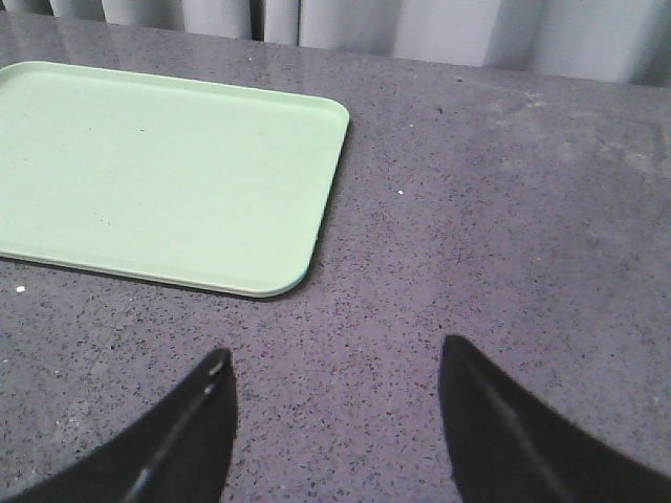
Between the point at (x=139, y=413) and the point at (x=630, y=196), the nearer to the camera turns out to be the point at (x=139, y=413).
The distance from the camera to the point at (x=597, y=20) is 0.59 meters.
The distance of the point at (x=139, y=413) from the point at (x=597, y=20) is about 0.61 meters.
Along the camera's viewing axis, the point at (x=491, y=129) is 0.54 meters out.
The estimated distance from the point at (x=630, y=196) to the point at (x=226, y=403) is 0.47 meters.
From where the picture was taken, the point at (x=226, y=403) is about 0.10 meters away.
